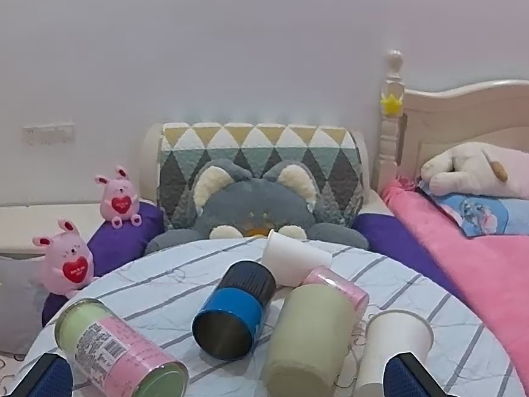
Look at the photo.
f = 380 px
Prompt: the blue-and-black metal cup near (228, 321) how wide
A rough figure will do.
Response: 0.06m

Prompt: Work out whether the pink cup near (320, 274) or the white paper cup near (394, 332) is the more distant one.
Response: the pink cup

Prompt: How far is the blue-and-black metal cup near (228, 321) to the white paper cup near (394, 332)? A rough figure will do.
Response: 0.16m

